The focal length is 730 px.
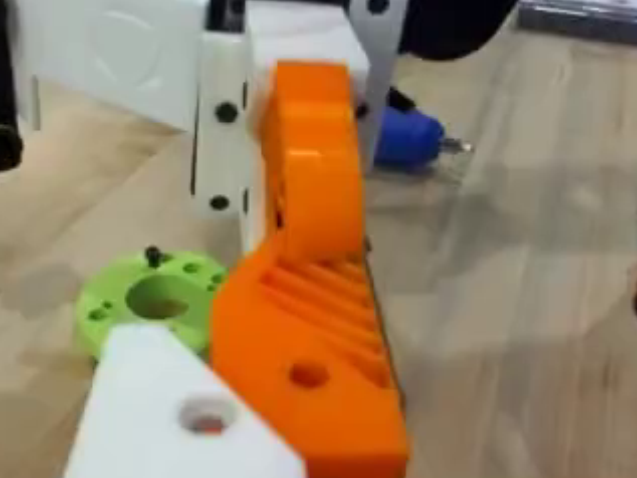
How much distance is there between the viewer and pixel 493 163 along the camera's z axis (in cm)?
57.1

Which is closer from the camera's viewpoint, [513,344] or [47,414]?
[47,414]

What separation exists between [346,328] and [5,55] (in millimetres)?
220

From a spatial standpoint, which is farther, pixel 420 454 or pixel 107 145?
pixel 107 145

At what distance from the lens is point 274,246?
0.600 ft

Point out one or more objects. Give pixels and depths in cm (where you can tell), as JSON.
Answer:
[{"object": "holder", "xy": [123, 332]}, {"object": "green disc", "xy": [149, 300], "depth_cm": 41.2}]

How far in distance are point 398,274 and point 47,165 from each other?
0.898 feet

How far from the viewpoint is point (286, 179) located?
0.18m

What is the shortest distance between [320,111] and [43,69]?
0.561ft

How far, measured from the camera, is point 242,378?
14.7 centimetres

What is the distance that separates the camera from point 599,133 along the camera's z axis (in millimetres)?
621

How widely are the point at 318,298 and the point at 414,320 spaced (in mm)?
259

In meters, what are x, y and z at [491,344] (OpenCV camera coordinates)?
(0.096, 0.059, 0.409)

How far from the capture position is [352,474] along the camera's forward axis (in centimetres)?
13.7

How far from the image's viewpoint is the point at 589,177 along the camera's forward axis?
0.56 m

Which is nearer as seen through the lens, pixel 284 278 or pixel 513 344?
pixel 284 278

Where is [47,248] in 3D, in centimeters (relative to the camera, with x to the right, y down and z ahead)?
(-17.1, 0.6, 45.8)

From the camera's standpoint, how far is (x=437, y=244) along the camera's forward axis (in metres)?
0.48
